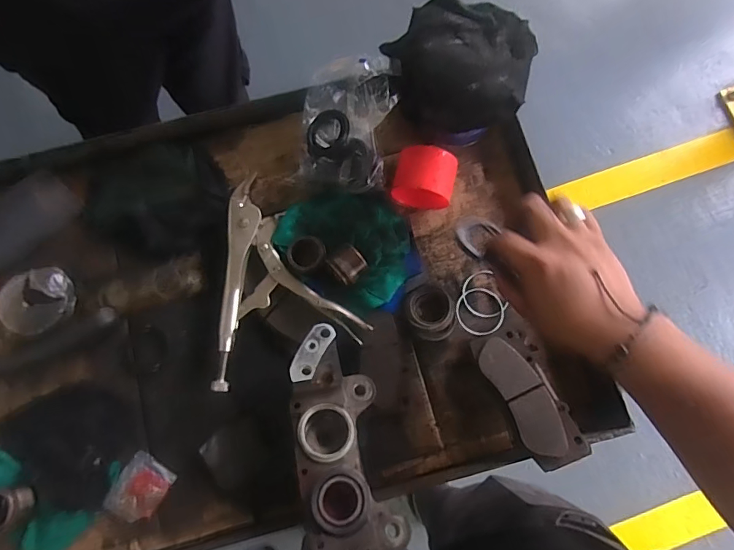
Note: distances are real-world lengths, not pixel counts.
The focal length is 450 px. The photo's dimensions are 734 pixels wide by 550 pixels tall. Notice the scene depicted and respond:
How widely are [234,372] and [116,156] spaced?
0.958ft

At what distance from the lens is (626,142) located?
144.8 cm

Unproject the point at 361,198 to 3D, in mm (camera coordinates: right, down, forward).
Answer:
(-6, -87, 513)

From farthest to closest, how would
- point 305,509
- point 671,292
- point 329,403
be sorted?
1. point 671,292
2. point 329,403
3. point 305,509

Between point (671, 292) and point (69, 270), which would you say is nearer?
point (69, 270)

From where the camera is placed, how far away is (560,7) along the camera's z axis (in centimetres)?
150.9

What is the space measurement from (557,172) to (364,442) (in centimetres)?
126.9

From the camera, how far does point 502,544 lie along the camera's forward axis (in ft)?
1.386

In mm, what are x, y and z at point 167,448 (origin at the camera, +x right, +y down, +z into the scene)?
(-211, 183, 476)

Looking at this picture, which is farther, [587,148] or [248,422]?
[587,148]

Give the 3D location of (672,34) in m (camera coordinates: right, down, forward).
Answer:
(1.019, -0.800, 1.506)

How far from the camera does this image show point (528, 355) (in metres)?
0.483

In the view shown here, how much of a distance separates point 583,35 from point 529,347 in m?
1.432

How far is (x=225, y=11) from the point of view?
31.31 inches

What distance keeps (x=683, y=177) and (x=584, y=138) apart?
0.317 metres

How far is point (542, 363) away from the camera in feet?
1.598

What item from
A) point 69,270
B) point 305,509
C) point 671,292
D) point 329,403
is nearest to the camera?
point 305,509

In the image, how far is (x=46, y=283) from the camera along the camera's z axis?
1.588 feet

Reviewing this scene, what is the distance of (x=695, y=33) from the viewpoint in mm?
1506

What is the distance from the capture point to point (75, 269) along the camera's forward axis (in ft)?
1.637

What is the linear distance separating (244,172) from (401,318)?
25.5 centimetres

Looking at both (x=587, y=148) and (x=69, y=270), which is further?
(x=587, y=148)

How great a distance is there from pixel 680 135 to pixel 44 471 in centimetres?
178.6
